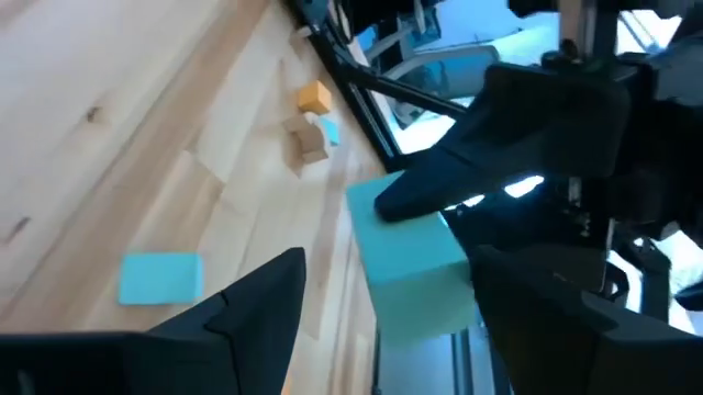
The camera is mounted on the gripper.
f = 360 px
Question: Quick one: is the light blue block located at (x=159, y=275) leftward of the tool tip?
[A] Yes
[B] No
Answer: [A] Yes

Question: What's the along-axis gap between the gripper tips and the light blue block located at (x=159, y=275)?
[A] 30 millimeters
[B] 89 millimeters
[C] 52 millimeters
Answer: [B] 89 millimeters

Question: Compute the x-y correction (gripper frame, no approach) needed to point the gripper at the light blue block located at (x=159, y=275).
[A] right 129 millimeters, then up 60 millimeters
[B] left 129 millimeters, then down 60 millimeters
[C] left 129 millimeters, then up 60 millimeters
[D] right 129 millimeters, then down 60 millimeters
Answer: [B] left 129 millimeters, then down 60 millimeters

